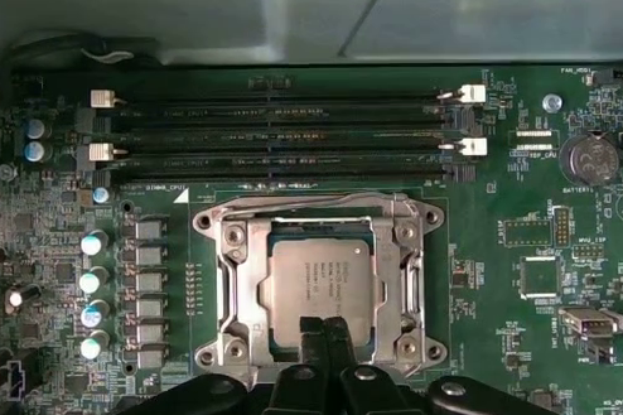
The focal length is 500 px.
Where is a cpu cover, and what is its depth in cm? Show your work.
Location: (315, 213)
Opposite edges: (216, 290), (424, 288)
Apparent size = sqrt((424 - 216)**2 + (290 - 288)**2) = 208 px
Physical size ~ 8.4 cm
Depth = focal length * physical size / apparent size = 500 * 8.4 / 208 = 20.2 cm
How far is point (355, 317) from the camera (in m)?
0.20
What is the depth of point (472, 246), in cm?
20.7
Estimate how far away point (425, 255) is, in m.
0.21
